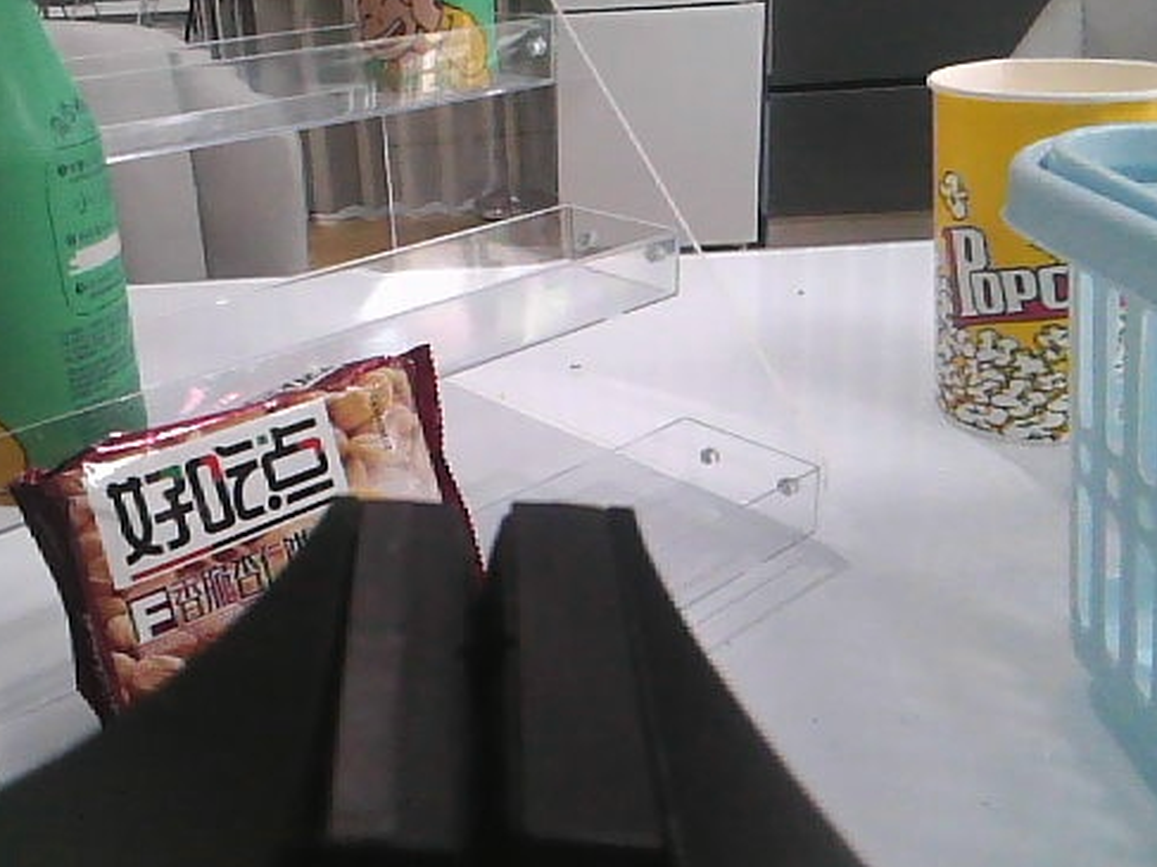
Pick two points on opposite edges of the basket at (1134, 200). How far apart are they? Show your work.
Actual size ≈ 20.1 cm
Edges: (1123, 127), (1123, 742)
Size in the image = 742 − 127 = 615 px
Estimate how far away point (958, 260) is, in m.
0.582
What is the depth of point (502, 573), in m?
0.100
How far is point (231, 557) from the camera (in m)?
0.352
